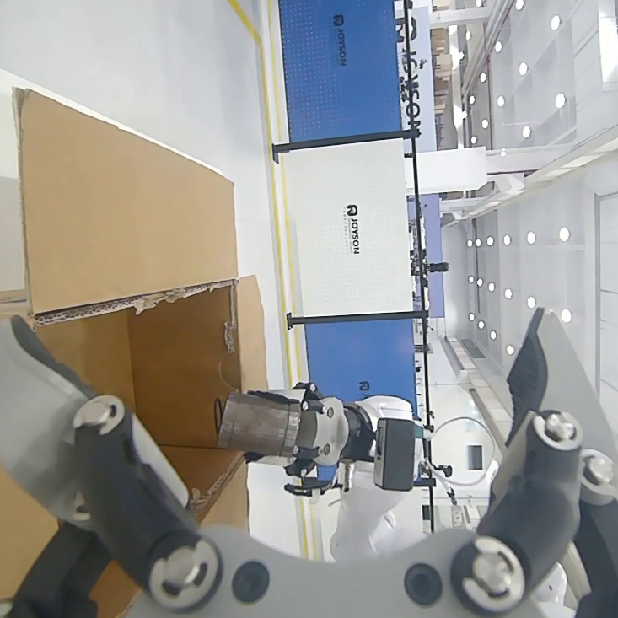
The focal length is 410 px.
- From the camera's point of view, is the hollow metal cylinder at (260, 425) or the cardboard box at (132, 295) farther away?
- Between the cardboard box at (132, 295) and the hollow metal cylinder at (260, 425), the object deeper in the scene is the hollow metal cylinder.
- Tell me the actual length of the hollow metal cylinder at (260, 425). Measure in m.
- The length of the hollow metal cylinder at (260, 425) is about 0.071 m.
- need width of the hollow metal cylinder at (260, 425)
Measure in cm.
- Side to side, the width of the hollow metal cylinder at (260, 425) is about 5.0 cm.
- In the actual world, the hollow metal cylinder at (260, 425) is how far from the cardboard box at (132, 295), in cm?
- Measured point to point, the hollow metal cylinder at (260, 425) and the cardboard box at (132, 295) are 16.5 cm apart.
